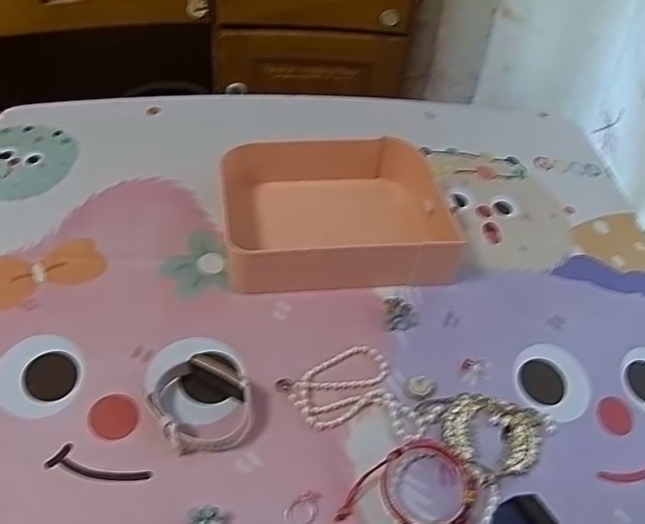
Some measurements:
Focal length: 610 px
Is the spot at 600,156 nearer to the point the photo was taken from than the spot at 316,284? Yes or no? no
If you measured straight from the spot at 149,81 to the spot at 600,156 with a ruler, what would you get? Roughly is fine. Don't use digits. forty-four inches
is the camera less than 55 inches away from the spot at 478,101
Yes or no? yes
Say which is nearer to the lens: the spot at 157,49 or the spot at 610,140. the spot at 610,140
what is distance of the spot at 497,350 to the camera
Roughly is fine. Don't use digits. eighteen inches
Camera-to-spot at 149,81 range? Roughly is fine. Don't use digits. fifty-six inches
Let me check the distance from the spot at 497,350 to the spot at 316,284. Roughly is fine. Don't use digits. six inches
